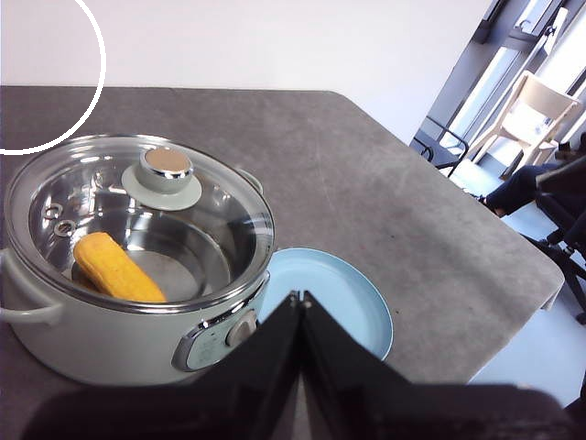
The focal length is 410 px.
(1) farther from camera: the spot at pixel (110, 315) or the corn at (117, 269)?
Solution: corn at (117, 269)
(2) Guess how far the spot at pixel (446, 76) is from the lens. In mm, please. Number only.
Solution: 1689
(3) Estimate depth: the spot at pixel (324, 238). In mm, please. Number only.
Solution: 691
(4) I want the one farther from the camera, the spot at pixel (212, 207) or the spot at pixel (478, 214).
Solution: spot at pixel (478, 214)
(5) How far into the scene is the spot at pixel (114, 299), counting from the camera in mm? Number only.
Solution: 316
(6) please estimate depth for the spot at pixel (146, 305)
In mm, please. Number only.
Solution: 321
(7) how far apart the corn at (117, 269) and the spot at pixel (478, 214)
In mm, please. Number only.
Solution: 824
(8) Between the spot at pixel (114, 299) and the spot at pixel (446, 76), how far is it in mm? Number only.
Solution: 1683
